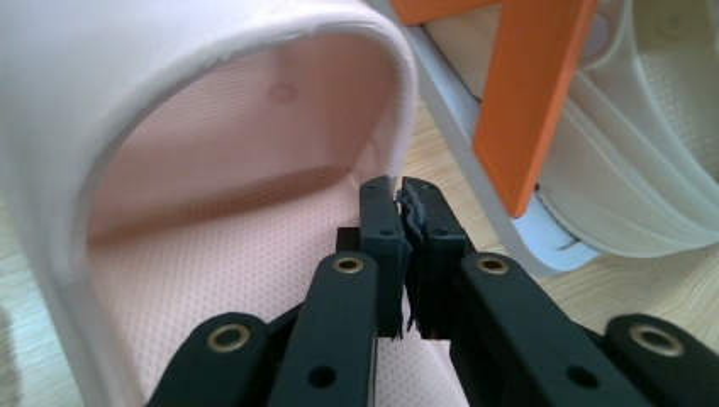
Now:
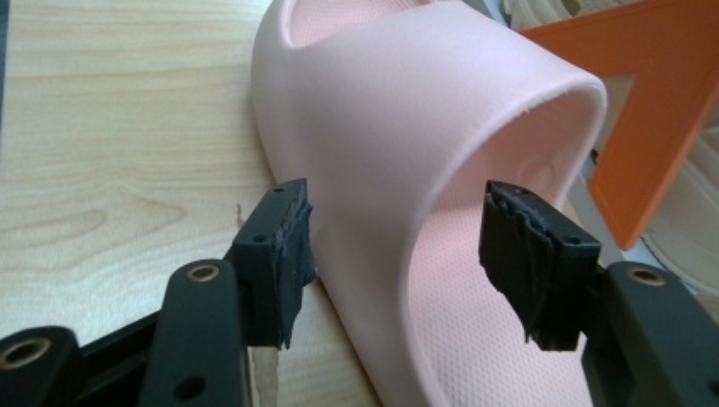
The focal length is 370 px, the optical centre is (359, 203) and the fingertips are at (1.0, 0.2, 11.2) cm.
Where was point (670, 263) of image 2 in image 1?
[570, 225]
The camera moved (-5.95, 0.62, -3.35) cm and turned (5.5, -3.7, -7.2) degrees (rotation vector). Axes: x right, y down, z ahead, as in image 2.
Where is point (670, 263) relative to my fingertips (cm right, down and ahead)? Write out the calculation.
Same point in image 1: (570, 225)
Lens distortion: small
Corrected for the turn = (570, 225) rotated by (-5.5, 3.7, 7.2) degrees = (599, 292)
Parallax in x = 599 - 670 = -71 px
Pixels from centre = 599 - 359 = 240 px
Depth = (focal length * move right - pixels from centre * move ahead) / parallax = (370 * (-5.95) - 240 * (-3.35)) / (-71) = (-2201.5 - (-804)) / (-71) = -1397.5 / (-71) = 19.7 cm
Right of the camera ≈ 16.8 cm
Down from the camera ≈ 3.2 cm
Offset = (right, down, depth) - fingertips = (16.8, 3.2, 19.7) - (1.0, 0.2, 11.2) = (15.8, 3.0, 8.5) cm
Between the fingers? no
